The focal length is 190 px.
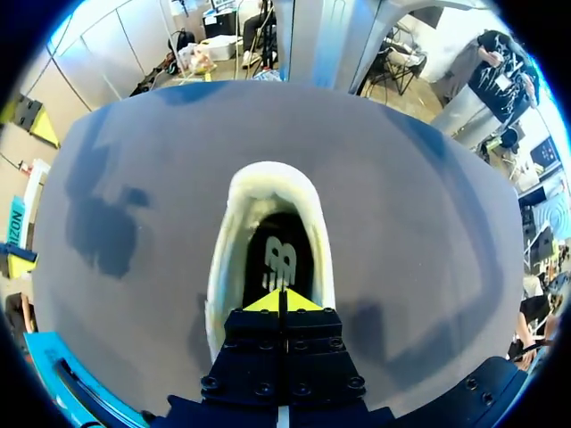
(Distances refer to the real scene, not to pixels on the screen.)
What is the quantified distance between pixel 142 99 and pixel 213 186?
0.33 m

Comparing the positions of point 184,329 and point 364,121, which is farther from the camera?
point 364,121

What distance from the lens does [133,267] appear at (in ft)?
0.59

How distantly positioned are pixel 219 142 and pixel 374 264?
24.7 cm

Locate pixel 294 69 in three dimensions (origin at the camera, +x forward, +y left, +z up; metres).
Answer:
(0.507, -0.037, 0.516)

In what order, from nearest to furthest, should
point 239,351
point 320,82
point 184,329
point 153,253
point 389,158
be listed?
point 239,351
point 184,329
point 153,253
point 389,158
point 320,82

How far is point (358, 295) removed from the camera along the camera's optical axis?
18.4cm

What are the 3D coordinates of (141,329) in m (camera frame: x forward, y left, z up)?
(0.159, 0.185, -0.144)

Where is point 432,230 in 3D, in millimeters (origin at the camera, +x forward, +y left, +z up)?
(206, -209, -17)

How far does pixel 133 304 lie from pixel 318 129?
347 mm

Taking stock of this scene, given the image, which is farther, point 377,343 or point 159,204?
point 159,204

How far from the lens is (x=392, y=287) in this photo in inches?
7.31

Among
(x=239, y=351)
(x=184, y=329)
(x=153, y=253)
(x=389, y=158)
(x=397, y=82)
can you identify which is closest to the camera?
(x=239, y=351)

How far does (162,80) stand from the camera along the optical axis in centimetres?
137.4

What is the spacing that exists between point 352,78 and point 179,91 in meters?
0.56

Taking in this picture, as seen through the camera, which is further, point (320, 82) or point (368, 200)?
point (320, 82)

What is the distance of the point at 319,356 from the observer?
0.190 feet

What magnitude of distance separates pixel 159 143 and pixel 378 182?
324 mm

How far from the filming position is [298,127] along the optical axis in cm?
23.8

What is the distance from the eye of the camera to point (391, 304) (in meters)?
0.18

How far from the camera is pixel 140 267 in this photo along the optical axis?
0.595 feet

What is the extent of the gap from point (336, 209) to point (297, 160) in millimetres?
76

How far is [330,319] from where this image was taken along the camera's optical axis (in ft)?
0.25
